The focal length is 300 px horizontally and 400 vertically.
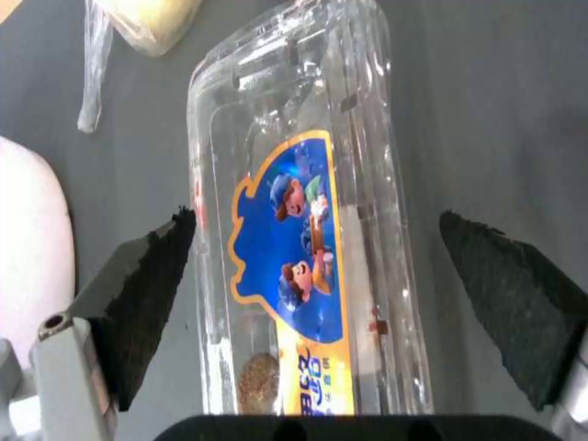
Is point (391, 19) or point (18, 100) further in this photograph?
point (18, 100)

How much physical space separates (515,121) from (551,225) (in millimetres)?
36

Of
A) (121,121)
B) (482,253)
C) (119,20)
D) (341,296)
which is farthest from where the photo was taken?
(121,121)

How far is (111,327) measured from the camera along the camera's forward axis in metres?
0.070

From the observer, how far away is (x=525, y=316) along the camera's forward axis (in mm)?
80

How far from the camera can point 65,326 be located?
0.066 metres

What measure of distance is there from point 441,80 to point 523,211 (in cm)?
5.6

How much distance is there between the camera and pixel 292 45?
137 millimetres

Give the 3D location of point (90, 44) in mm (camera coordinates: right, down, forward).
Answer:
(-143, -92, 207)

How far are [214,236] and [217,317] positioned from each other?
0.029 m

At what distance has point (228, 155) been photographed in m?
0.145

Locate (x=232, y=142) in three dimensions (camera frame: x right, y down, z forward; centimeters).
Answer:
(-3.0, -2.8, 14.6)

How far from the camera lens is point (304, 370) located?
4.76 inches

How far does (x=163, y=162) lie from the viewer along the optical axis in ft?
0.663

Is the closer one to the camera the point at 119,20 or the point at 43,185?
the point at 119,20

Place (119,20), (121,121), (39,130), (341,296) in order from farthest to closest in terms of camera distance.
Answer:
(39,130), (121,121), (119,20), (341,296)

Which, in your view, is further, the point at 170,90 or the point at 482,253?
the point at 170,90

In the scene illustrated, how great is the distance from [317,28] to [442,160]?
73mm

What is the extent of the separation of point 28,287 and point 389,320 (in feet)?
0.767

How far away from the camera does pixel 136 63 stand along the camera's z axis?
218mm

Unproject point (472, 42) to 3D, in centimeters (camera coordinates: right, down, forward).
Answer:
(8.2, -6.1, 13.4)

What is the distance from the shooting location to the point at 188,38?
0.200 metres

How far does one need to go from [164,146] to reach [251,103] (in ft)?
0.294
